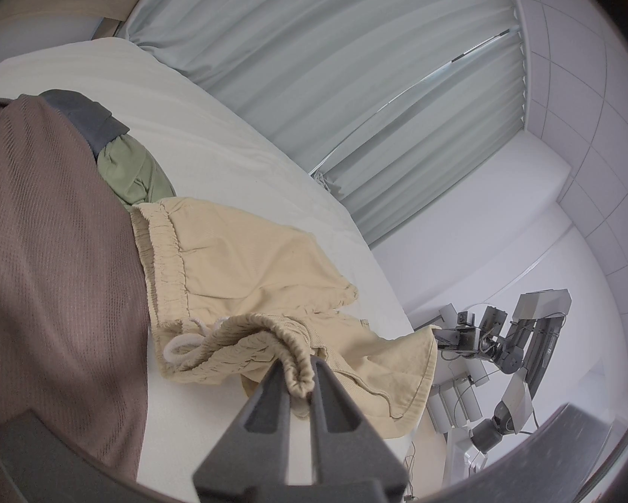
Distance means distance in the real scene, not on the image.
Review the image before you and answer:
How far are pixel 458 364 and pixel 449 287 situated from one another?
997 mm

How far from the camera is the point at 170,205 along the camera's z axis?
17.6cm

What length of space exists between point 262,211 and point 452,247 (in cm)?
217.4

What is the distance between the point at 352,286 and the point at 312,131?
1.065 metres

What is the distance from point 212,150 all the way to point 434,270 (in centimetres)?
223.7

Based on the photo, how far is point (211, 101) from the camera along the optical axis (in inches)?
26.86

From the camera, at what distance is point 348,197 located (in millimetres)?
1708

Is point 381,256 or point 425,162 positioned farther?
point 381,256

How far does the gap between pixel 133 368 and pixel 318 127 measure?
4.485 feet

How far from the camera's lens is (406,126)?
1221mm

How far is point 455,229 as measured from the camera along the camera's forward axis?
1886mm

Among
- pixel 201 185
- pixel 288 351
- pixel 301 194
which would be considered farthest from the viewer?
pixel 301 194

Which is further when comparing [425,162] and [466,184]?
[466,184]

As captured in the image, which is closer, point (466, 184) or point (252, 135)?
point (252, 135)

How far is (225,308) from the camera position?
0.630ft

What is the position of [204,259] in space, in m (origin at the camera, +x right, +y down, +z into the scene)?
(-0.111, 0.008, 0.180)

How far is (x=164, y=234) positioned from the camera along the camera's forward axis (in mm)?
152

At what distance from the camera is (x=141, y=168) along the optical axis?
164mm

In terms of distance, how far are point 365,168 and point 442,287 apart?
1634 millimetres

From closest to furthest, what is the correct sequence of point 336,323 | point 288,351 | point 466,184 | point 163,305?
1. point 288,351
2. point 163,305
3. point 336,323
4. point 466,184

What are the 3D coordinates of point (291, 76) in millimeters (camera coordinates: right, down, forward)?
(-101, -939, 824)

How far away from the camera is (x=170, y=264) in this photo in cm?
14.9

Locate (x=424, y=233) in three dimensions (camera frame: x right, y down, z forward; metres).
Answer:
(1.259, -0.211, 2.068)
